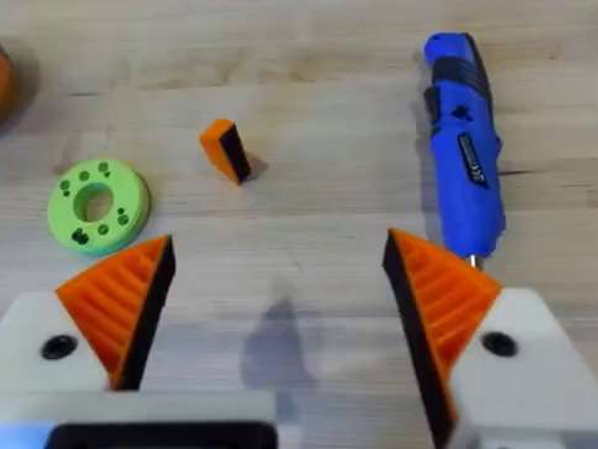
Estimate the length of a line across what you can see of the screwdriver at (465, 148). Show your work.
Actual size: about 5.5 cm
Edges: (432, 153), (501, 144)
Apparent size = sqrt((501 - 432)^2 + (153 - 144)^2) = 70 px
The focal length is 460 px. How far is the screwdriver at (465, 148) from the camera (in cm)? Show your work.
Depth = focal length * actual size / apparent size = 460 * 5.5 / 70 = 36.1 cm
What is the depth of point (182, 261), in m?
0.402
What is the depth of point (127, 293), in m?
0.147
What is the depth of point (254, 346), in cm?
37.3
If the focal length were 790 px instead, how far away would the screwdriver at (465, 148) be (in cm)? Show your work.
Depth = focal length * actual size / apparent size = 790 * 5.5 / 70 = 62.1 cm
